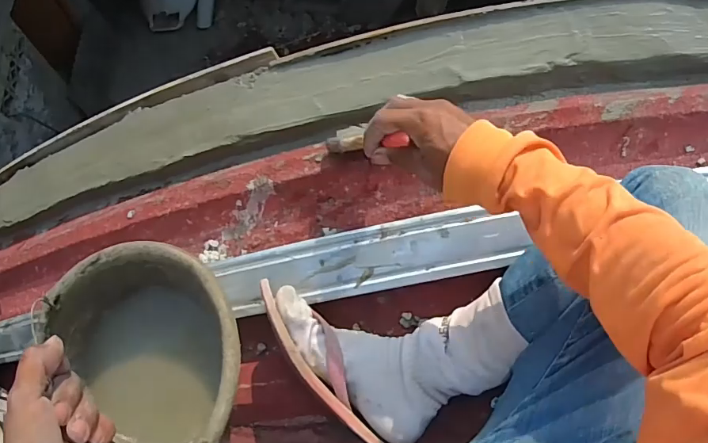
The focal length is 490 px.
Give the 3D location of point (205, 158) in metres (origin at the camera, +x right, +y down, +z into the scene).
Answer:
(-0.209, -0.087, 0.650)

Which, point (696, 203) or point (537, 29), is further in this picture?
point (537, 29)

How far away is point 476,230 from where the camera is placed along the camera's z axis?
0.521m

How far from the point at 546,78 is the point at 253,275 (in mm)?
427

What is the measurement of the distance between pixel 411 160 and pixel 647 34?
14.56 inches

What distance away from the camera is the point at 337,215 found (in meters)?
0.609

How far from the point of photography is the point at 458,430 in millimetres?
548

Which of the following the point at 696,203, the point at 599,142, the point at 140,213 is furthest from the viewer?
the point at 140,213

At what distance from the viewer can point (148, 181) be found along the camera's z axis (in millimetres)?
678

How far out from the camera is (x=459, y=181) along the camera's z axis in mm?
362

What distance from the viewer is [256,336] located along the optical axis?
62.1 cm

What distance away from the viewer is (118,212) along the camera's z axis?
26.02 inches

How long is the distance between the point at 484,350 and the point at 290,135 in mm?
358

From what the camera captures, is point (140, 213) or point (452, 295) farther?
point (140, 213)

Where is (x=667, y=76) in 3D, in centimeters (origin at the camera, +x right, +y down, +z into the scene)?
(38.8, -20.1, 51.2)

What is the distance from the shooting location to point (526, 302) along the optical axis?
0.433m

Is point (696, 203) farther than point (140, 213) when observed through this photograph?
No

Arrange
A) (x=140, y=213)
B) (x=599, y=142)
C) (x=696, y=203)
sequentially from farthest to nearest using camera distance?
(x=140, y=213) → (x=599, y=142) → (x=696, y=203)

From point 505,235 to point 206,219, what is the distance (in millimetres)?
390

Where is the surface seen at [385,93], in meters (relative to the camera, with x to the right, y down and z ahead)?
(0.033, -0.154, 0.578)

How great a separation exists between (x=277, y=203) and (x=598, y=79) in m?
0.436

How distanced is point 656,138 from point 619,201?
29.7 cm

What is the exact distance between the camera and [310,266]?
0.571 m
